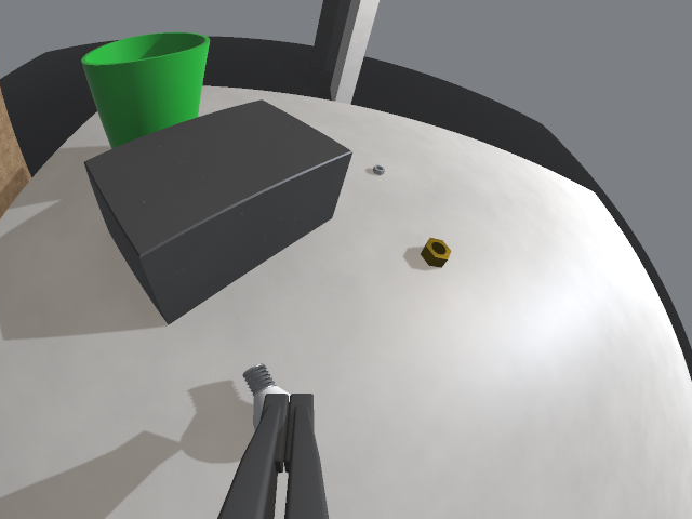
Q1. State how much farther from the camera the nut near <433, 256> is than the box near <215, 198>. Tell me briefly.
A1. Something like 8.9 cm.

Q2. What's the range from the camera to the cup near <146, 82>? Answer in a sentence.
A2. It's roughly 13.2 cm from the lens.

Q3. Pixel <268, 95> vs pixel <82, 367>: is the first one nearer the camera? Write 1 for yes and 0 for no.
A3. 0

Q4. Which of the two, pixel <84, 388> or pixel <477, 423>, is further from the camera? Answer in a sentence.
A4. I'd go with pixel <477, 423>.

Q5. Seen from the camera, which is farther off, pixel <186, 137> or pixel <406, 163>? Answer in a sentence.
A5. Pixel <406, 163> lies farther out.

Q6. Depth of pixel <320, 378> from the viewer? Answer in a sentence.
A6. It's 15.0 cm away.

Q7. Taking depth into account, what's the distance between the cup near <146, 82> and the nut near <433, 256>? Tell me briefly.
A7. Around 22.0 cm.

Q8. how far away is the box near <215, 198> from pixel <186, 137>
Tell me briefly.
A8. About 6.0 cm, straight-line.

